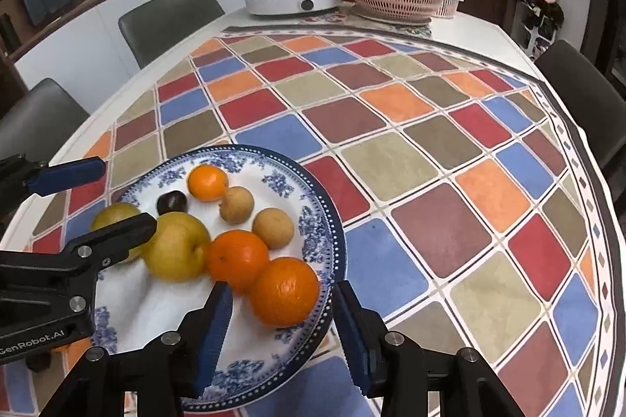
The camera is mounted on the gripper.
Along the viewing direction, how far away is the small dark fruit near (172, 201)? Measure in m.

0.202

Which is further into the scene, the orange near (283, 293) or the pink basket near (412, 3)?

pink basket

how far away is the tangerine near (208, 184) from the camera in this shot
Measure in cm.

20.4

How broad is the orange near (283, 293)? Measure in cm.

3.3

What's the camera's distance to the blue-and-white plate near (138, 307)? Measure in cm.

17.6

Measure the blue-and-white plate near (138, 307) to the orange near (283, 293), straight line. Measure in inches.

4.8

